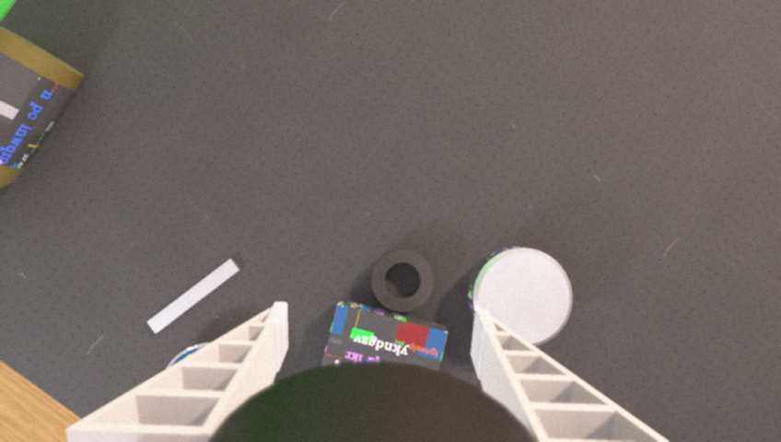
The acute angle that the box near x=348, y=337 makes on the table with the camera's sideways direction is 15 degrees.
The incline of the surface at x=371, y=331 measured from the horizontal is 0 degrees.
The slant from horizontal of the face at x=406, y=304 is 0 degrees.
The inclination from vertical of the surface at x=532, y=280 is 90 degrees.
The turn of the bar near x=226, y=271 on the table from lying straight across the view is 37 degrees.
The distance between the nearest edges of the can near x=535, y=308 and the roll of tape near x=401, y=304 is 33 mm.
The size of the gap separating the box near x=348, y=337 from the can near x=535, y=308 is 28 mm.
